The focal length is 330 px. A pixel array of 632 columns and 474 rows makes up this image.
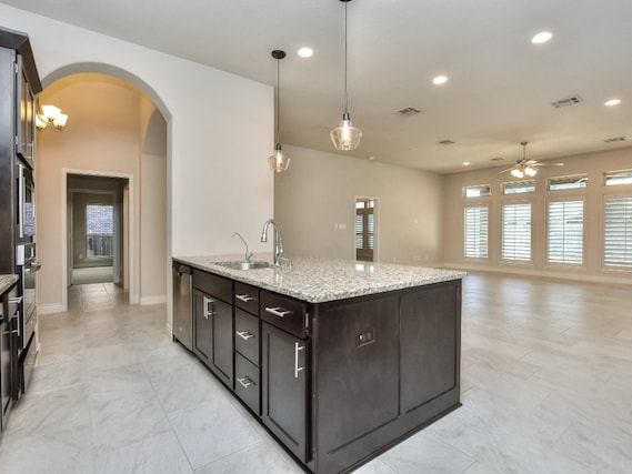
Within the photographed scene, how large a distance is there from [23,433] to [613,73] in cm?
624

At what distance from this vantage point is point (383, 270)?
7.96ft

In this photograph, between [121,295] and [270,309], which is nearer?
[270,309]

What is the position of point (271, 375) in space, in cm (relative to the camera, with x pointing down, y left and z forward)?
(76, 25, 183)

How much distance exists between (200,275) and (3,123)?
5.17 feet

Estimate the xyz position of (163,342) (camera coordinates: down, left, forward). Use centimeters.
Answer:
(110, 159, 347)

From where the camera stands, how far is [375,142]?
7068 millimetres

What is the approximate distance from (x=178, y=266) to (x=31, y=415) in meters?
1.53

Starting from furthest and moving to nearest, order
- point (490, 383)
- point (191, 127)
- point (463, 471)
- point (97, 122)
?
point (97, 122) > point (191, 127) > point (490, 383) > point (463, 471)

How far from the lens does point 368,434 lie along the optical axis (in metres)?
1.76

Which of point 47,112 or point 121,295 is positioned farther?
point 121,295

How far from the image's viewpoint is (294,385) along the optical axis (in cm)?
164

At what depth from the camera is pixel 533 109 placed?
16.6 ft

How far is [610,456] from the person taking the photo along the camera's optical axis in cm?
179

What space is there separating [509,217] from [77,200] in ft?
40.0

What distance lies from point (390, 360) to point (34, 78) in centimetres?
318

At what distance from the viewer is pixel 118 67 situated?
3.18 metres

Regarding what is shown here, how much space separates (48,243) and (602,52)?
689 centimetres

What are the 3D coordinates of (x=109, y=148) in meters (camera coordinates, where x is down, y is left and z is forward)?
(-1.36, 3.16, 5.06)

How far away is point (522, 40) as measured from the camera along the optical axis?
3.18 metres

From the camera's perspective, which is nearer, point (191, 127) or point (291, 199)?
point (191, 127)

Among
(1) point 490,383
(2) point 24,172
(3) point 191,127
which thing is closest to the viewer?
(2) point 24,172

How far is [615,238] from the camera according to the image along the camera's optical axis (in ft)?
25.0
